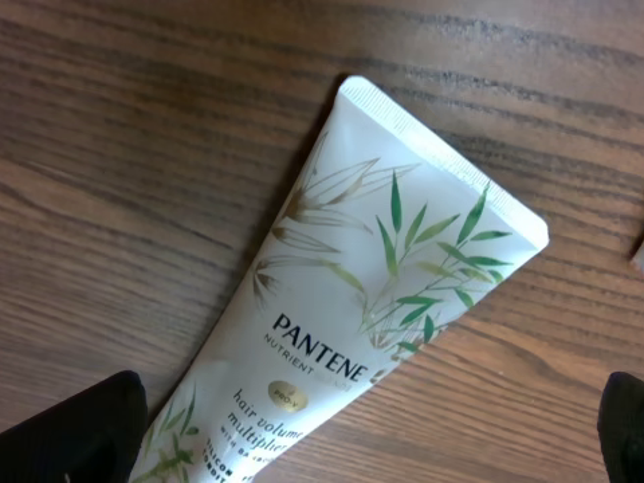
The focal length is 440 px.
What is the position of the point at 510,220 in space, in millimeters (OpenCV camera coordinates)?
(56, -6, 125)

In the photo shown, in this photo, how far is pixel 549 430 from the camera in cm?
18.8

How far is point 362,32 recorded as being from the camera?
121 millimetres

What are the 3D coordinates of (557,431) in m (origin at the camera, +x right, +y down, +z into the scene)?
(0.107, 0.087, 0.188)

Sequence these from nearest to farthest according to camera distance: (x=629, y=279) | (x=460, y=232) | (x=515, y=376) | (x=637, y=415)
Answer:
(x=637, y=415) → (x=460, y=232) → (x=629, y=279) → (x=515, y=376)

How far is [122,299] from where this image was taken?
0.166 m

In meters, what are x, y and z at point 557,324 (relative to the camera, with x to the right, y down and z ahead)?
(0.092, 0.032, 0.161)

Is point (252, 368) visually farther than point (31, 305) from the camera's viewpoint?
No

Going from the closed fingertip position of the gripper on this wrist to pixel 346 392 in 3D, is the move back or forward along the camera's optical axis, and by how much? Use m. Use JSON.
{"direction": "forward", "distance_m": 0.038}

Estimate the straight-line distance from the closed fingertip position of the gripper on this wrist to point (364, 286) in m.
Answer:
0.037

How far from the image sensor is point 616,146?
130 millimetres

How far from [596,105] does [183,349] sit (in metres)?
0.168

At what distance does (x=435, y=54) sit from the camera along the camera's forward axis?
122 mm

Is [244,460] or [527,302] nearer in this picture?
[244,460]

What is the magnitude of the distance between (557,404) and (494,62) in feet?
0.480

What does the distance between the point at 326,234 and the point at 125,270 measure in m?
0.080

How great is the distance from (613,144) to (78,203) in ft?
0.571

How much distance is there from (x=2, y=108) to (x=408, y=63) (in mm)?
120

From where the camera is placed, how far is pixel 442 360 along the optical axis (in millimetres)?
172

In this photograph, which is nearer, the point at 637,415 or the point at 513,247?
the point at 637,415

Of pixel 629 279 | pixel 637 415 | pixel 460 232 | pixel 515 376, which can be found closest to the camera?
pixel 637 415

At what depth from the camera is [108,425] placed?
0.289 feet

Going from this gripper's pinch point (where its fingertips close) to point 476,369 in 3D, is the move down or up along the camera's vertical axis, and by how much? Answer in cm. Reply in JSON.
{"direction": "down", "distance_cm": 1.9}

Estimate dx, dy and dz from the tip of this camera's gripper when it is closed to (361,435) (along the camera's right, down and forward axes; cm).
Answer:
(1.0, 5.3, 9.9)

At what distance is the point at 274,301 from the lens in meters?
0.129

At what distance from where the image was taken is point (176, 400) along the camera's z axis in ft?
0.550

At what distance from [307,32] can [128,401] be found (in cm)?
10.2
